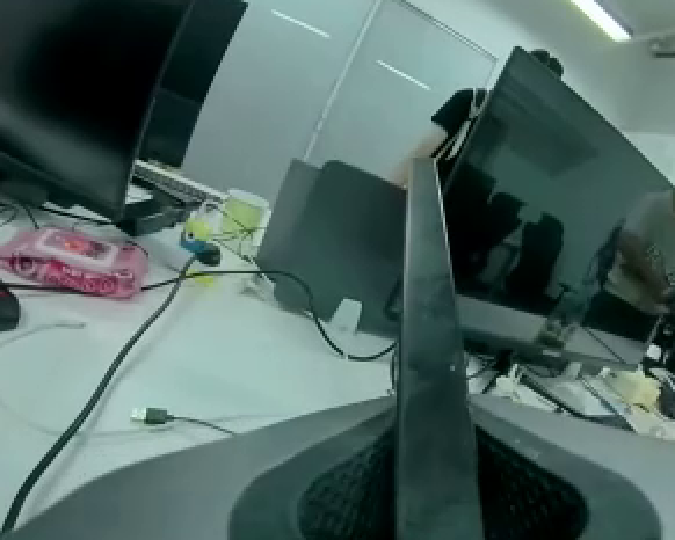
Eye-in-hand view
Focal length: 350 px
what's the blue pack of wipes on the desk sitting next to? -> the pack is pink, not blue, and it's by a black cable
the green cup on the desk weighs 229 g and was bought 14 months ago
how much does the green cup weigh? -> 229 g
whether the point at (662, 225) is farther from the viewer than the point at (627, 82)
True or false? -> False
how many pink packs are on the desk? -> there's one pink pack on the desk.
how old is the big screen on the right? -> i can't tell its age from a photo.
Quick one: depth of the strip at (423, 504)? -> 70 mm
